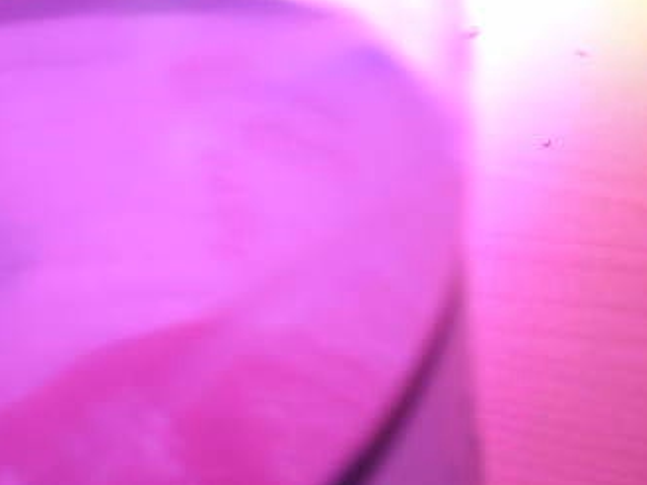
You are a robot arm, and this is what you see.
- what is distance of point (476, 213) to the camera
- 24.9cm
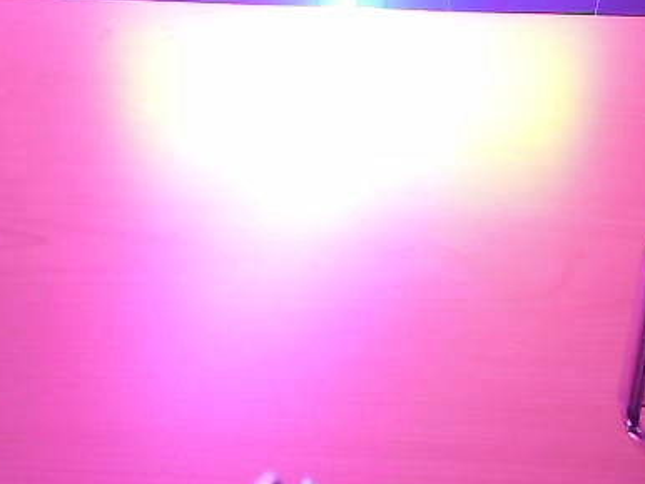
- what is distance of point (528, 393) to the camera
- 29.9cm
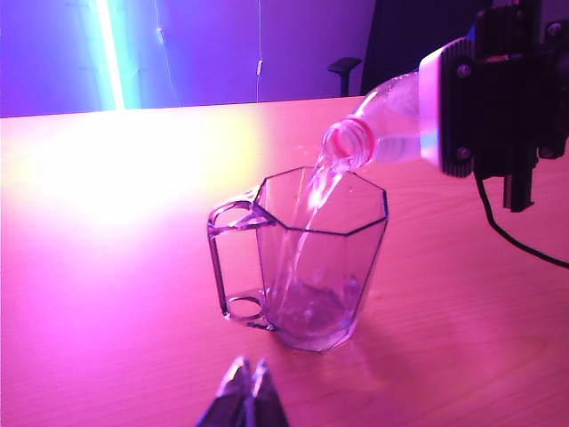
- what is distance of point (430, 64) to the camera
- 23.8cm
